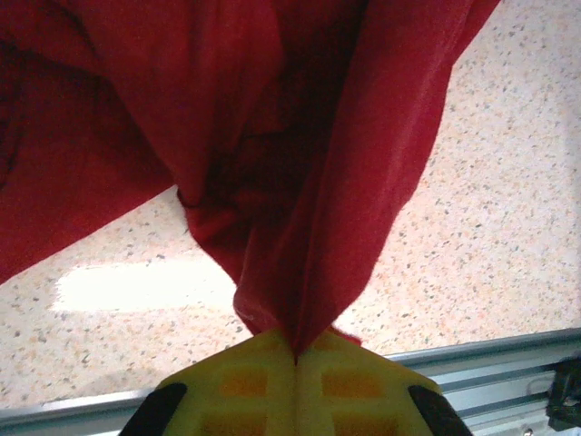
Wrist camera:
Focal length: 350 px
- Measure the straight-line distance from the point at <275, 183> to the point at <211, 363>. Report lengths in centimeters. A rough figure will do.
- 10 centimetres.
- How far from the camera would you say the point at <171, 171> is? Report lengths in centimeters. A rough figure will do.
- 15 centimetres.
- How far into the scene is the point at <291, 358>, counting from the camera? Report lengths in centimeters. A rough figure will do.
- 7 centimetres.
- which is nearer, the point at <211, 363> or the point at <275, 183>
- The point at <211, 363>.
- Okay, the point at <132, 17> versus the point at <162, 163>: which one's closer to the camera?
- The point at <132, 17>.
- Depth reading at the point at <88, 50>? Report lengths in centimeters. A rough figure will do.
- 13 centimetres.
